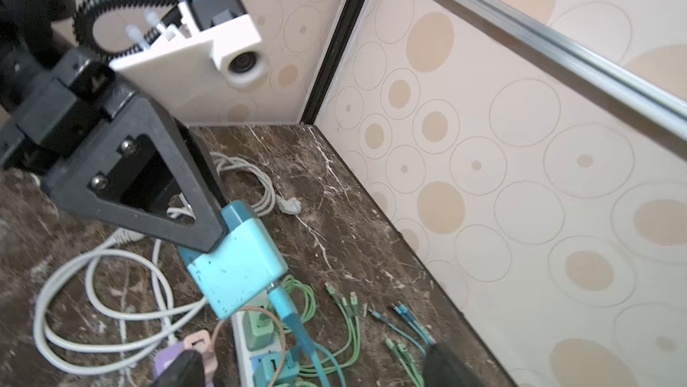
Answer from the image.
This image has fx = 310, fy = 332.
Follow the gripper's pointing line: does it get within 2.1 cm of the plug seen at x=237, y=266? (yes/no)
no
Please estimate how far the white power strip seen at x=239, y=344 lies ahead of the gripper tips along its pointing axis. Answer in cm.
20.2
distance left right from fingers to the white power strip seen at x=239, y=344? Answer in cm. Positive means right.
-9.2
